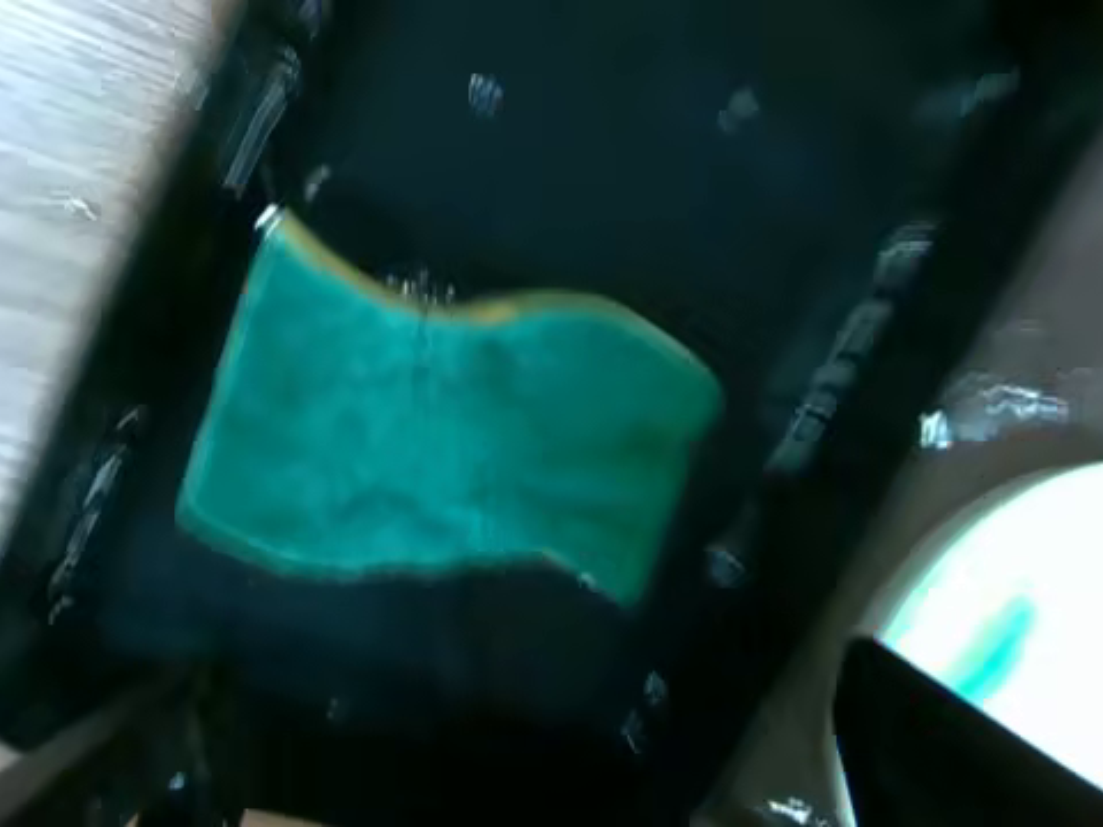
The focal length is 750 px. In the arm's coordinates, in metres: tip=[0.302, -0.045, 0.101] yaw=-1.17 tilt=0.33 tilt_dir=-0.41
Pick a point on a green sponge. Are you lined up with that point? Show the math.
Green sponge: pixel (437, 439)
Where the gripper would land: (458, 485)
Gap right in the picture ≈ -0.004 m
Gap up in the picture ≈ 0.011 m
Picture right, in the arm's axes = (cos(yaw), sin(yaw)) = (cos(-1.17), sin(-1.17)) = (0.390, -0.921)
Picture up, in the arm's axes = (-sin(yaw), cos(yaw)) = (0.921, 0.390)
Move = gap right · picture right + gap up · picture up = -0.004 · (0.390, -0.921) + 0.011 · (0.921, 0.390) = (0.009, 0.008) m
Target = tip + move = (0.302, -0.045) + (0.009, 0.008) = (0.311, -0.037) m
Distance to move = √(0.009² + 0.008²) = 0.012 m
Lined up (within 0.02 m)? 0.012 < 0.02, so yes
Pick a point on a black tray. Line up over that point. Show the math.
Black tray: pixel (458, 699)
Where the gripper would land: (458, 485)
Gap right in the picture ≈ 0.003 m
Gap up in the picture ≈ -0.080 m
Picture right, in the arm's axes = (cos(yaw), sin(yaw)) = (cos(-1.17), sin(-1.17)) = (0.390, -0.921)
Picture up, in the arm's axes = (-sin(yaw), cos(yaw)) = (0.921, 0.390)
Move = gap right · picture right + gap up · picture up = 0.003 · (0.390, -0.921) + (-0.080) · (0.921, 0.390) = (-0.073, -0.034) m
Target = tip + move = (0.302, -0.045) + (-0.073, -0.034) = (0.229, -0.079) m
Distance to move = √((-0.073)² + (-0.034)²) = 0.081 m
Lined up before moving (within 0.02 m)? 0.081 ≥ 0.02, so no
